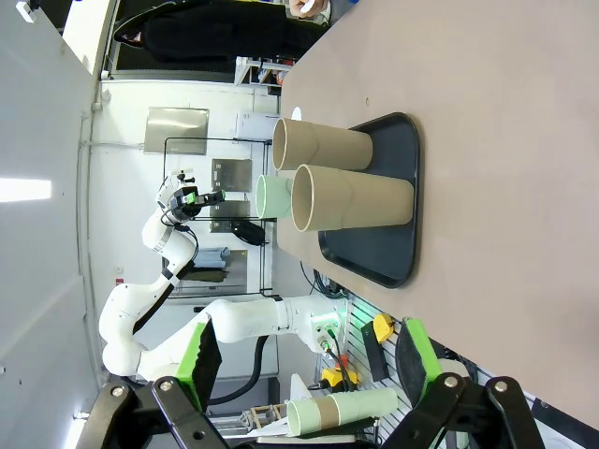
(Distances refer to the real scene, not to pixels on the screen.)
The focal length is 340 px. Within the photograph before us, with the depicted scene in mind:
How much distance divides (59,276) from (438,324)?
144.56 inches

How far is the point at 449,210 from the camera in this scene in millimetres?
394

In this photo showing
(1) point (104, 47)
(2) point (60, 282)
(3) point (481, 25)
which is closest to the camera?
(3) point (481, 25)

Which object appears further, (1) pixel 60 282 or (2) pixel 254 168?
(2) pixel 254 168

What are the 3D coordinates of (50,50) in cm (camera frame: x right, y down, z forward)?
(-225.7, -165.3, 211.8)

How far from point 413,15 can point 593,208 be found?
0.38m

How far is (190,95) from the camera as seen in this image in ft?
12.67

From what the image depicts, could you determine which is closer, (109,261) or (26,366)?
(26,366)

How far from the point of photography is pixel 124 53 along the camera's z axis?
3.55 m

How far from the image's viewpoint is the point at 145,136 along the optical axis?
147.40 inches

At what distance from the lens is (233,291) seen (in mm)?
4154

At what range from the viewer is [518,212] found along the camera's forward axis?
294mm

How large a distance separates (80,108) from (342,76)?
374.5 centimetres

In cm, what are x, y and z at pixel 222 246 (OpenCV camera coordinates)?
(-96.5, 14.9, 407.0)

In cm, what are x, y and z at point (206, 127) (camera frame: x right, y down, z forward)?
(-117.3, -131.2, 395.1)

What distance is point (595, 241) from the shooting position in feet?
0.69

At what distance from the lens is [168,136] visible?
3.82m

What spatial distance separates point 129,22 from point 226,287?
3.15 metres

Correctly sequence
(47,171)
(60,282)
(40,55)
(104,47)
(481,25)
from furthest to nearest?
(104,47) > (60,282) > (47,171) > (40,55) > (481,25)

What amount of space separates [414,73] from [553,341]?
393 millimetres

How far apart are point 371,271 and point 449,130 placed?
27.3cm

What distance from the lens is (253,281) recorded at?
4220mm

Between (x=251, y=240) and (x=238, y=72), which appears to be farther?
(x=251, y=240)
